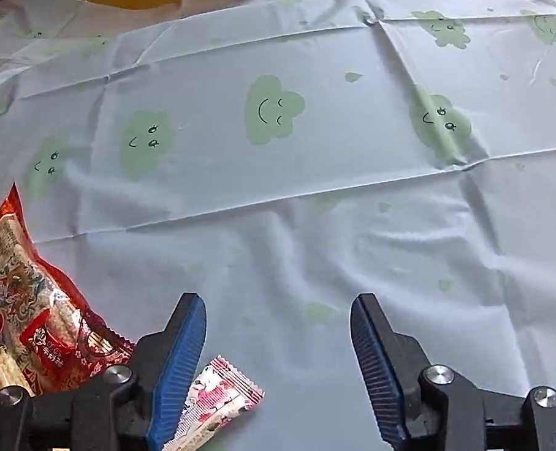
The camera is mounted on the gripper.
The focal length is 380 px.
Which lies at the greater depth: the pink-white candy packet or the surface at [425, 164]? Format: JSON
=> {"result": "surface at [425, 164]"}
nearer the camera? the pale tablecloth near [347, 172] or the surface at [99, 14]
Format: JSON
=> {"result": "pale tablecloth near [347, 172]"}
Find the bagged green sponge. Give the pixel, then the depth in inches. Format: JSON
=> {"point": null, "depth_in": null}
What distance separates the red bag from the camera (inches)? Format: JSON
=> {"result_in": 7.8}
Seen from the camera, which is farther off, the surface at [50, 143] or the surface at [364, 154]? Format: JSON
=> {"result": "surface at [50, 143]"}
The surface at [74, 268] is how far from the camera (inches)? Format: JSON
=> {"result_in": 8.8}
